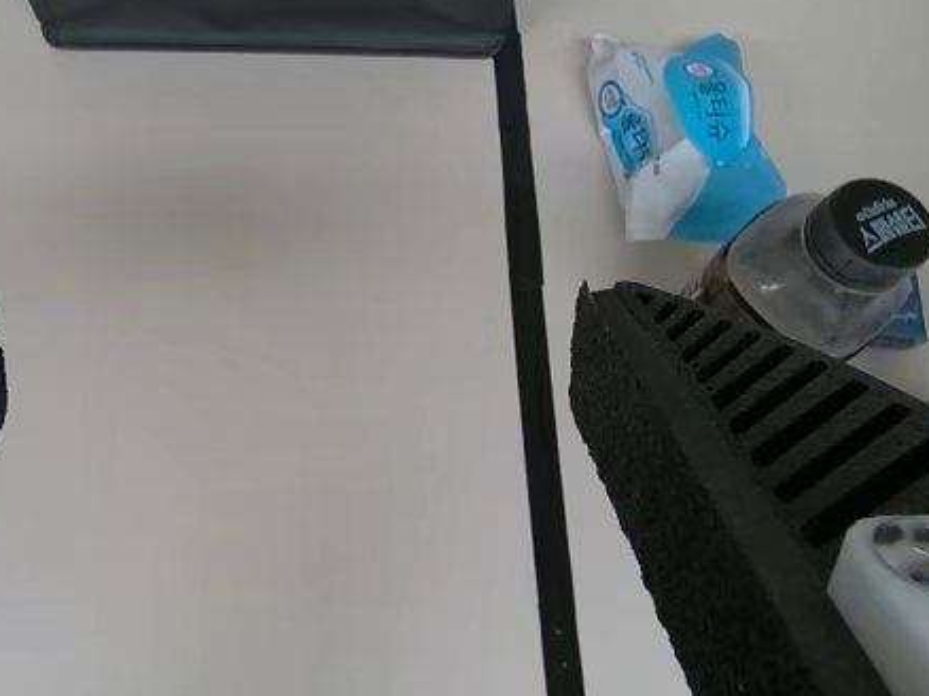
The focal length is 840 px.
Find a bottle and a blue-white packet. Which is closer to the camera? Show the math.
Bottle: at (819, 268), depth ≈ 31.8 cm
Blue-white packet: at (692, 166), depth ≈ 44.0 cm
Compare the depths: 31.8 < 44.0
Answer: bottle
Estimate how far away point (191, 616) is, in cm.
39.9
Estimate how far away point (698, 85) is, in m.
0.452
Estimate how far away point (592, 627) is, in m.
0.399
